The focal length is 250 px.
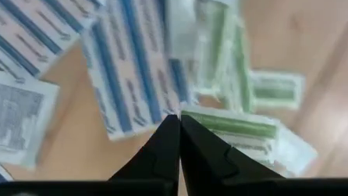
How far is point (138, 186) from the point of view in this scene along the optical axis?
3.6cm

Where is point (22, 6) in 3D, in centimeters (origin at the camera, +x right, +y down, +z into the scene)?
(-7.3, -4.4, 11.6)

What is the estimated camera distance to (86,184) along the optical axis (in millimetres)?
36

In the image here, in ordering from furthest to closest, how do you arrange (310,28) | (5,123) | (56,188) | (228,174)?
(310,28)
(5,123)
(228,174)
(56,188)

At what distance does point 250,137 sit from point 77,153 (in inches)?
4.14

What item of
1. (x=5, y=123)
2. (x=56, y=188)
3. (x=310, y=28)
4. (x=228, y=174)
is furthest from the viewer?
(x=310, y=28)

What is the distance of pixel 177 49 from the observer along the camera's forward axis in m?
0.138

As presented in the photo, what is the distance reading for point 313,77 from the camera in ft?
0.538

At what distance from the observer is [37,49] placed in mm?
123

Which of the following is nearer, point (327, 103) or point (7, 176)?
point (7, 176)

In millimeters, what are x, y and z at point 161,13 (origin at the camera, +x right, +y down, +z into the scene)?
(-7, -44, 131)

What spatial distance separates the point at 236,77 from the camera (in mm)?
151

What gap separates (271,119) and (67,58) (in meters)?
0.127

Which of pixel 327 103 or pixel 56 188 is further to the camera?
pixel 327 103

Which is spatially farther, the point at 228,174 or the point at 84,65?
the point at 84,65

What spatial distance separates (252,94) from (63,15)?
114mm

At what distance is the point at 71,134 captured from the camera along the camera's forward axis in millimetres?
140

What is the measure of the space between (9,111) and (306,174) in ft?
0.633

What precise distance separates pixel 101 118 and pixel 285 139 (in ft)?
0.387

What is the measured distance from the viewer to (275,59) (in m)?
0.154

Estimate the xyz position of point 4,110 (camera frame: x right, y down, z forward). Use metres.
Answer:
(-0.088, 0.007, 0.128)

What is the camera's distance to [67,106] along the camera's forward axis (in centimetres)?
13.4
